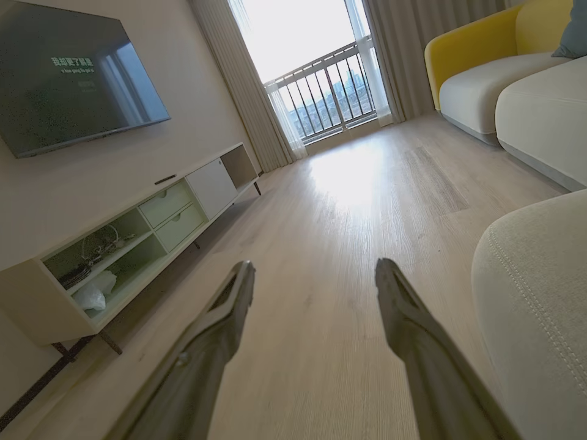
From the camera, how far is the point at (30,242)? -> The point at (30,242) sits about 136.3 cm away.
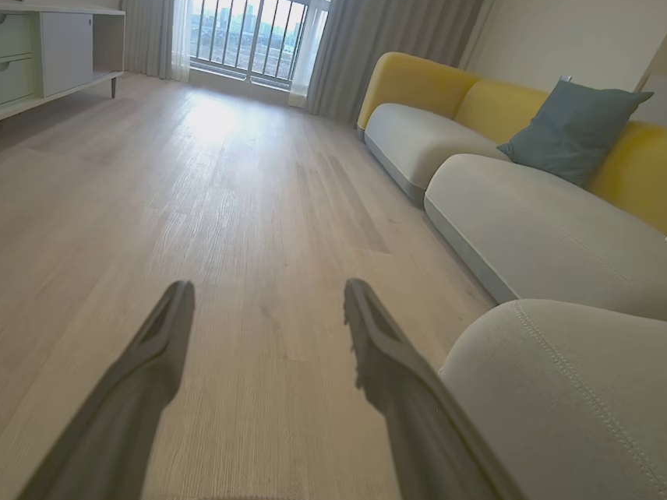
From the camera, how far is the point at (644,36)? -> The point at (644,36) sits about 199.7 cm away.
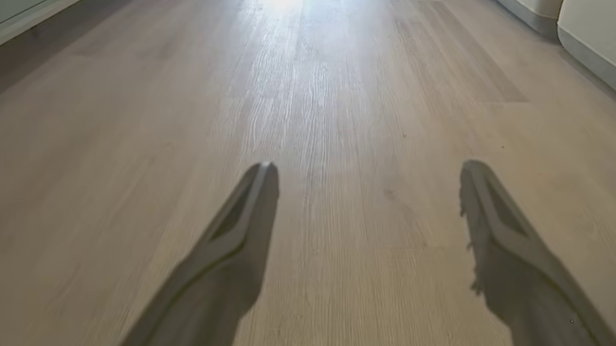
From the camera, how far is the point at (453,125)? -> The point at (453,125) sits about 118.6 cm away.
